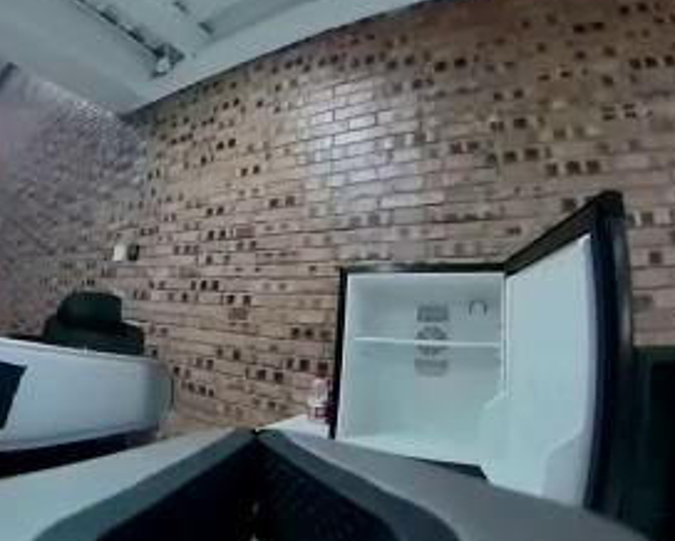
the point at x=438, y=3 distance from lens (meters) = 1.40
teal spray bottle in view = no
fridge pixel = x=442, y=358
